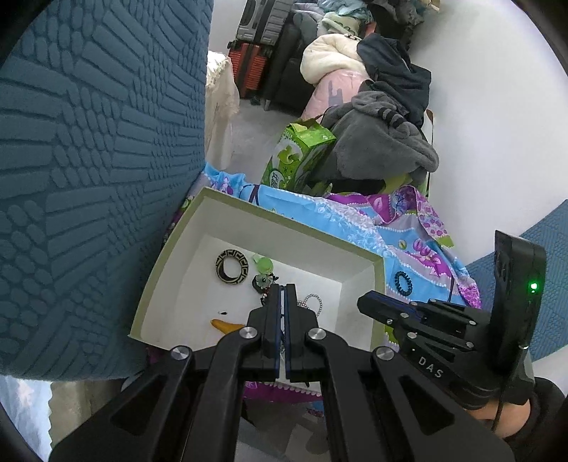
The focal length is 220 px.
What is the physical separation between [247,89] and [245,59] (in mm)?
230

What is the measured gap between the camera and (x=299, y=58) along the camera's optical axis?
0.944 meters

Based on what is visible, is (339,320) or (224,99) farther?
(224,99)

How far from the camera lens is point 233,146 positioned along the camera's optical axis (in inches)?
41.15

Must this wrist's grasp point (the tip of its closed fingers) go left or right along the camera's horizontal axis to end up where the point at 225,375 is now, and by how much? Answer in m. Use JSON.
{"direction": "left", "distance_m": 0.017}

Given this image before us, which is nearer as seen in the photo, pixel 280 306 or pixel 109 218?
pixel 280 306

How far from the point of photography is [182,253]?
0.241 meters

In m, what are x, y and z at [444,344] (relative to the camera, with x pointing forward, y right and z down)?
(0.103, 0.111, 0.075)

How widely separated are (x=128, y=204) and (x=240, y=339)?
14.9 centimetres

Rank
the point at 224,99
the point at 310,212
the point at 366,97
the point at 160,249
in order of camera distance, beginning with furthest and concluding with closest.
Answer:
the point at 366,97
the point at 224,99
the point at 310,212
the point at 160,249

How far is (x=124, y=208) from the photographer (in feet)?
0.471

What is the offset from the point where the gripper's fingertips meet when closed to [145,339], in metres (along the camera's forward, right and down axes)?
(0.026, -0.126, 0.062)

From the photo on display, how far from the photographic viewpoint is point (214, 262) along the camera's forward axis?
0.302 m

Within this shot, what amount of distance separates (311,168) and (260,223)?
61.3 cm

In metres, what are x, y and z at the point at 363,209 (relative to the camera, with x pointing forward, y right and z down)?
(0.649, 0.259, -0.080)

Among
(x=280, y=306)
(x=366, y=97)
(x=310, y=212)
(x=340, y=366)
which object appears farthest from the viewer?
(x=366, y=97)

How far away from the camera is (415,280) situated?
414mm

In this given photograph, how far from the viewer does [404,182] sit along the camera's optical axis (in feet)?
2.015

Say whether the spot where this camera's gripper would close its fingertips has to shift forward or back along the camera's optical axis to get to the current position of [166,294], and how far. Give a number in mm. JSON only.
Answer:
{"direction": "forward", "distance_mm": 86}

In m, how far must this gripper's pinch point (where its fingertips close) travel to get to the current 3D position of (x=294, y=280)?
0.199

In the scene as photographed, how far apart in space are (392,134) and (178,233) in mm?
639

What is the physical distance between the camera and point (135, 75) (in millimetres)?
98

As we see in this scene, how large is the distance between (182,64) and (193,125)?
0.317 ft

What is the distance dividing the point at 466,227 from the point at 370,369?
2.617 feet

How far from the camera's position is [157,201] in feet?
0.688

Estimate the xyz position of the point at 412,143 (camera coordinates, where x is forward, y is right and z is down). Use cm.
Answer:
(53.4, 39.8, -27.5)

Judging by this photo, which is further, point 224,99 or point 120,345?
point 224,99
